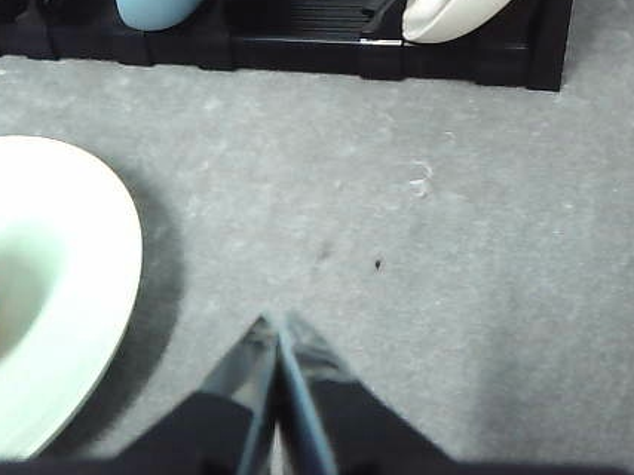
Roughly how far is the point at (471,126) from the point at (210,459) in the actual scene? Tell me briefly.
Approximately 0.280 m.

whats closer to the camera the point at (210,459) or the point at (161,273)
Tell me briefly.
The point at (210,459).

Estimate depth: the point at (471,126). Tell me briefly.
Estimated at 0.332 m.

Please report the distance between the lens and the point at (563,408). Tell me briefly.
0.247 m.

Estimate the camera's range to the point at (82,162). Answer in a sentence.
The depth is 0.325 m.

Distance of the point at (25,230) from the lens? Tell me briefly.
0.337 m, roughly.

